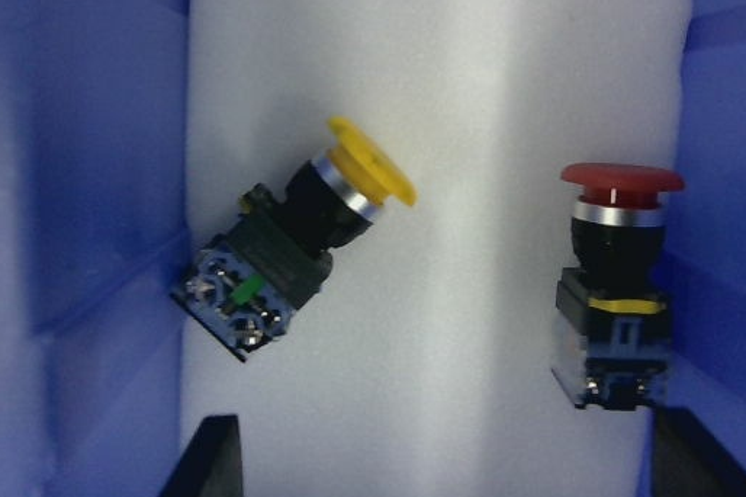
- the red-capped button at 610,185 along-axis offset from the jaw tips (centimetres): 5.9
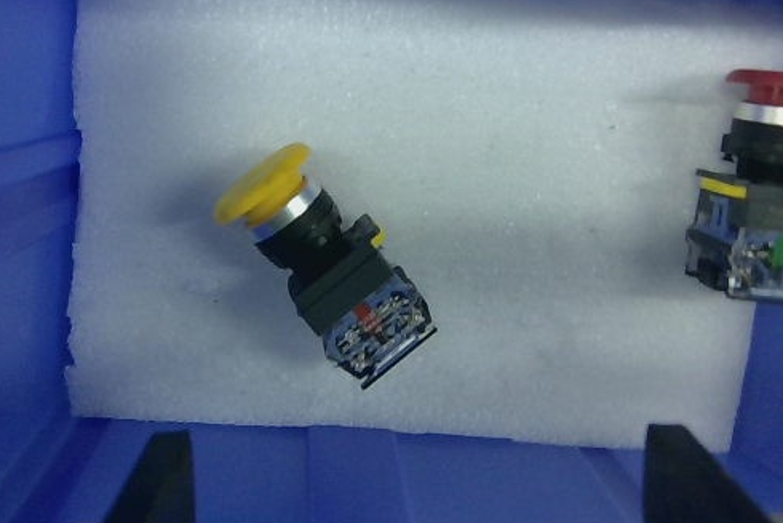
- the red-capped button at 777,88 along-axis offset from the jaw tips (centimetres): 9.6
